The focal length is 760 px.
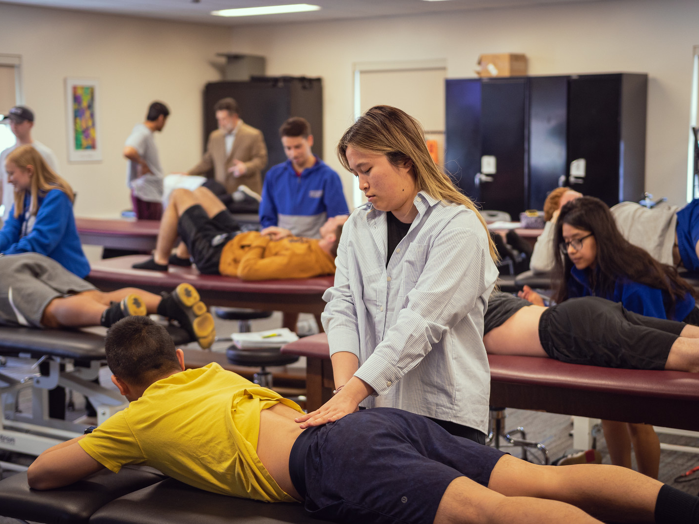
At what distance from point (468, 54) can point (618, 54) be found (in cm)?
160

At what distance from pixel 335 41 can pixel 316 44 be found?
10.6 inches

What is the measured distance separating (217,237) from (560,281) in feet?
6.37

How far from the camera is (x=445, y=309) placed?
5.40 ft

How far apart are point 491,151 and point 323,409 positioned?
6.41m

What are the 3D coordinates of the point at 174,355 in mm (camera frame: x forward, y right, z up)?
(1934, -445, -239)

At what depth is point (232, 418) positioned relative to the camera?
172 cm

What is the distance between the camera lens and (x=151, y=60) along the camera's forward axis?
348 inches

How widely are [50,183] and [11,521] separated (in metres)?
1.62

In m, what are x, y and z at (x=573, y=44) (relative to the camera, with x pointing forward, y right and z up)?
(7.62, 2.26, 2.19)

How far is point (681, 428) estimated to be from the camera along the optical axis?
213 cm

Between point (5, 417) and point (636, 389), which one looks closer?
point (636, 389)

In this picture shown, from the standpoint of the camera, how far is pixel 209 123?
370 inches

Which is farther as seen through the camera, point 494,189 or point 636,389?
point 494,189

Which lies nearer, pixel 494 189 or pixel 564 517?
pixel 564 517

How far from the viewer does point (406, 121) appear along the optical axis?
1.69m

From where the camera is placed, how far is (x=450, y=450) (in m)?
1.62

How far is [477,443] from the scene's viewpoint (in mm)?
1718

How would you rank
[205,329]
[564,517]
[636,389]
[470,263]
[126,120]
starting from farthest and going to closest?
[126,120] → [205,329] → [636,389] → [470,263] → [564,517]

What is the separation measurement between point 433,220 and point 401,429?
47 cm

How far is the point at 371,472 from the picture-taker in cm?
153

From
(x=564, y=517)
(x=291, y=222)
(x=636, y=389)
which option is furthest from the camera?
(x=291, y=222)

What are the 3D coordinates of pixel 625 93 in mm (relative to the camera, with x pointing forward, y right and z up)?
(6943, 2542, 1551)
